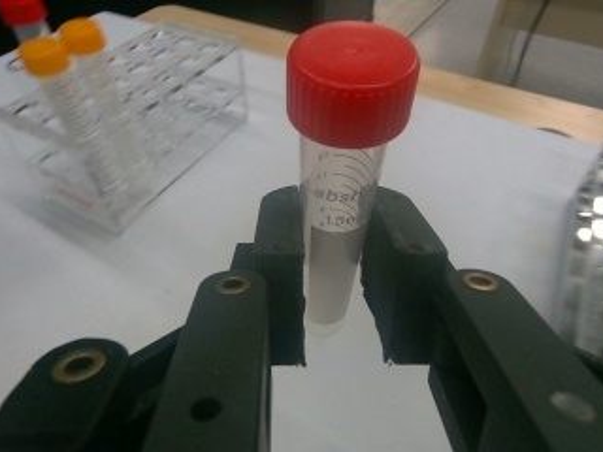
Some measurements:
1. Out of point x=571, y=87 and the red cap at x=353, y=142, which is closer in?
the red cap at x=353, y=142
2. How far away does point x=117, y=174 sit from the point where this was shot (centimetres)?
25.8 centimetres
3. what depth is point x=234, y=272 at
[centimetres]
7.4 centimetres
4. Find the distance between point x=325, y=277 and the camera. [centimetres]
9.6 centimetres
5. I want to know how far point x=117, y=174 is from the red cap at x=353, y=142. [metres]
0.233 metres
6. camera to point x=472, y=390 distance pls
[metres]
0.068 metres
